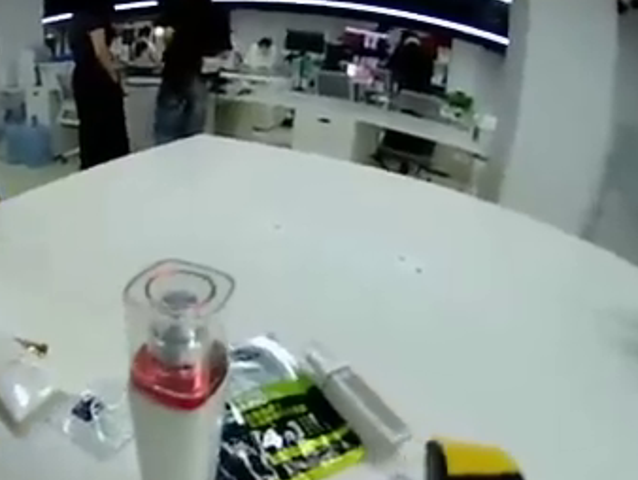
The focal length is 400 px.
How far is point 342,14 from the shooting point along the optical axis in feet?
15.483

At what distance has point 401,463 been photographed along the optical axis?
269 millimetres

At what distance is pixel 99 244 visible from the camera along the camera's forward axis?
0.472 metres

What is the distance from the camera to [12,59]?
2940mm

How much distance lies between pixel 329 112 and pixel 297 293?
2082 millimetres

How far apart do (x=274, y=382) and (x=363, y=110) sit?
278.0 centimetres

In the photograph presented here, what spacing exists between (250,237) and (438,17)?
5.254 m

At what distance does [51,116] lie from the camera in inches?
110.54

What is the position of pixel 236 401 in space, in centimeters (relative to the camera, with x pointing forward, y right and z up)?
(29.0, -6.1, -12.8)

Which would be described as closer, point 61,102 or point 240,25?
point 61,102

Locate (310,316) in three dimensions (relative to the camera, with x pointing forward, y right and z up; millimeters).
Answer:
(424, -8, -82)

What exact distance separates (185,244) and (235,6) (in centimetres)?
538.4

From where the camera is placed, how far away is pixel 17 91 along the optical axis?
282.4 centimetres

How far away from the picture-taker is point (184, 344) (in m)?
0.144

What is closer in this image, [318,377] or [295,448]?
[295,448]

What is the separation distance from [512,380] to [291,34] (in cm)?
535.0

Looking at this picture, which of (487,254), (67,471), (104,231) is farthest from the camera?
(487,254)

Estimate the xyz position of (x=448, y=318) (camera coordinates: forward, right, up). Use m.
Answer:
(0.474, 0.166, -0.092)

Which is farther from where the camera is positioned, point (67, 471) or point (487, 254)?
point (487, 254)

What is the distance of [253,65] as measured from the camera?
4860mm

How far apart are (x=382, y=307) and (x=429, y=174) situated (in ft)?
10.428

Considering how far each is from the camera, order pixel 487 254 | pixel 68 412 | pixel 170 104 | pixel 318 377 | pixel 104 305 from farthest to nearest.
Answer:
pixel 170 104
pixel 487 254
pixel 104 305
pixel 318 377
pixel 68 412

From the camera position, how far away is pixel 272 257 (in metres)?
0.525
